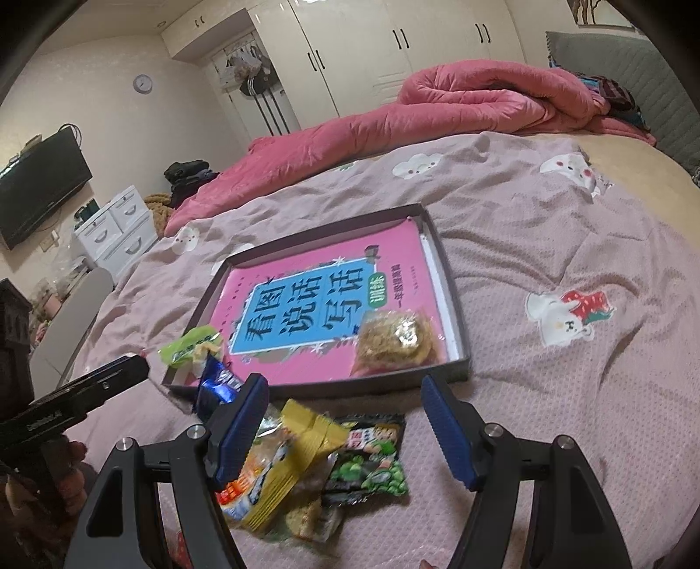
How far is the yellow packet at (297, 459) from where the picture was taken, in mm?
Maybe 128 mm.
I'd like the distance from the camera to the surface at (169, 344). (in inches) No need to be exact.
Somewhere near 11 in.
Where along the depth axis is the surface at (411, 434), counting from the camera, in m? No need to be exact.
It's about 0.16 m away.
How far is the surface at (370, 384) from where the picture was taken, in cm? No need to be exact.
About 18 cm from the camera.
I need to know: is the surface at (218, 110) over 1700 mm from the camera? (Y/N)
Y.
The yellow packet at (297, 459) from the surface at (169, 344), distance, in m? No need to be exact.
Around 0.24 m, point to point.
